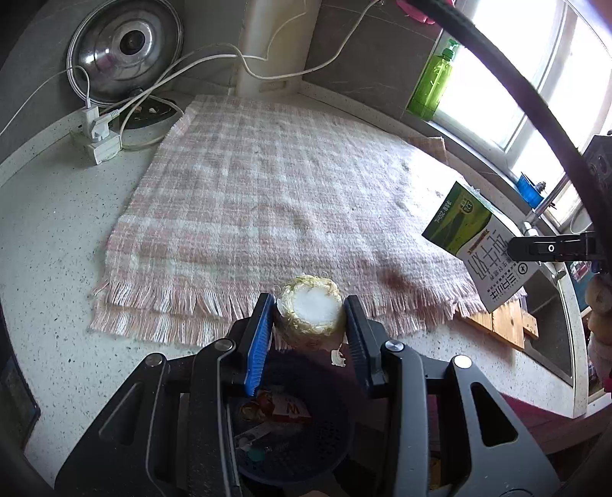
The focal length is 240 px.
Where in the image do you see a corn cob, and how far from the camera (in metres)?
(311, 311), 0.109 metres

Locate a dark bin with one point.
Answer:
[298,440]

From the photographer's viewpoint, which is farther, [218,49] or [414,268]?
[218,49]

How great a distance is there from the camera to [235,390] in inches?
2.45

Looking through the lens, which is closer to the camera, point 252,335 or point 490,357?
point 252,335

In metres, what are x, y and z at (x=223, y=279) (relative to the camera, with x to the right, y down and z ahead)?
(-0.072, 0.032, 0.195)

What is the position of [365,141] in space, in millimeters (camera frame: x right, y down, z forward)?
(128, -223, 476)

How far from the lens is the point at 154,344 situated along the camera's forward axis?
145 mm

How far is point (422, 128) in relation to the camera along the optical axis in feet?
1.842

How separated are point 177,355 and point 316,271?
145mm

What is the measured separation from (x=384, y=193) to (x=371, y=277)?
0.166 m

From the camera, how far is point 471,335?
8.95 inches

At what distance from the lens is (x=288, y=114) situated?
0.464 meters

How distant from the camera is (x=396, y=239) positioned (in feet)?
0.884

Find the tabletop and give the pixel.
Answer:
(50, 245)

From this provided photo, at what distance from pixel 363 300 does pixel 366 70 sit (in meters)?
0.631

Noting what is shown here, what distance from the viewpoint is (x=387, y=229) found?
282 millimetres

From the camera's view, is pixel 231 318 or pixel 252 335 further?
pixel 231 318

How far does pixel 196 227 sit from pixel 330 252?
0.137m

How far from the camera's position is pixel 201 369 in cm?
6.1
